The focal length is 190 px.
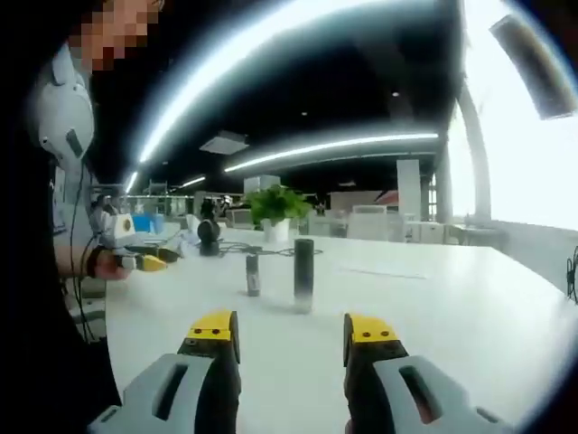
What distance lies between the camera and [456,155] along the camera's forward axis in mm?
2430

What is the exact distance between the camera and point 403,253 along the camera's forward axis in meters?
0.711

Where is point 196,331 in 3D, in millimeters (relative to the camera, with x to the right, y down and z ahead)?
(-48, 50, 70)

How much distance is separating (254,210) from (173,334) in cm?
82.4

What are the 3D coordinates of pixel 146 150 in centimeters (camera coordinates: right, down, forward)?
(-360.2, -174.5, 324.2)

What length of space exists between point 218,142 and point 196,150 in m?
0.899

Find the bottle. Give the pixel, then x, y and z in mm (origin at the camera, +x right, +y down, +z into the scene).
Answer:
(303, 274), at (9, 76, 284)

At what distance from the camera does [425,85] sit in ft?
5.612

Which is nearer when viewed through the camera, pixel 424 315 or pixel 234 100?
pixel 424 315

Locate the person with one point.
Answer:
[54, 271]

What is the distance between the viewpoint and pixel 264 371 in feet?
0.501

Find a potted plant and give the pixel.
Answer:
[275,210]

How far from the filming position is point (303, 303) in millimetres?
286

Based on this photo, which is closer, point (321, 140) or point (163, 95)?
point (163, 95)

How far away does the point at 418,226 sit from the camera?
2.682 m

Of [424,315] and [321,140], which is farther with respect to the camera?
[321,140]

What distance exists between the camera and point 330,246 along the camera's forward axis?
961 mm

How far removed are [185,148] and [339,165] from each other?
418.5 cm

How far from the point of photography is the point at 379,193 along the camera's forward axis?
16.517ft

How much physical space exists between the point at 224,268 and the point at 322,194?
16.779 ft
